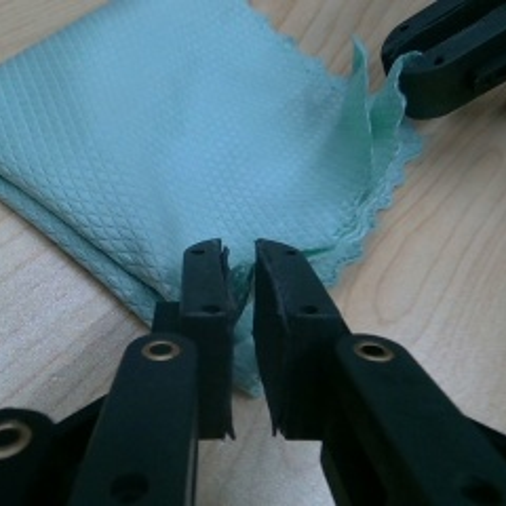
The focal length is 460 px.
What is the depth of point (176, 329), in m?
0.081
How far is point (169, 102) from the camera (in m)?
0.156
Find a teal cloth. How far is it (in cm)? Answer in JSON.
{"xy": [161, 133], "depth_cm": 14.8}
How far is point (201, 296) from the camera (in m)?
0.081
